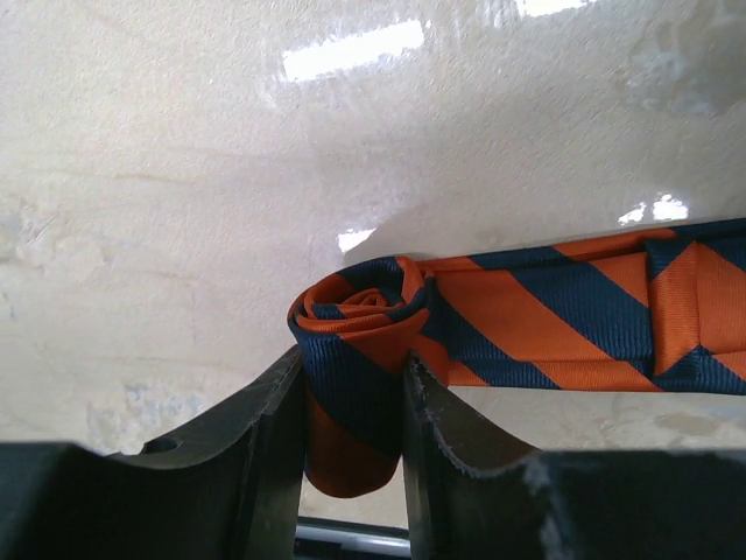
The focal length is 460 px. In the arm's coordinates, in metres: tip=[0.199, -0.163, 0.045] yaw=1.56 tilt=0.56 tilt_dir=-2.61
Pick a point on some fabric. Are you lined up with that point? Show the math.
Fabric: at (638, 309)
Going straight down, the gripper lands at: (355, 358)
Offset right in the image: about 0.085 m
Offset up in the image: about 0.019 m
Image right, in the arm's axes = (cos(yaw), sin(yaw)) = (cos(1.56), sin(1.56)) = (0.011, 1.000)
Image up, in the arm's axes = (-sin(yaw), cos(yaw)) = (-1.000, 0.011)
Move = offset right * image right + offset up * image up = 0.085 * (0.011, 1.000) + 0.019 * (-1.000, 0.011) = (-0.018, 0.085) m
Goal = tip + move = (0.199, -0.163) + (-0.018, 0.085) = (0.181, -0.078) m
Distance to move = sqrt((-0.018)^2 + 0.085^2) = 0.087 m
Lined up (within 0.02 m)? 0.087 >= 0.02, so no
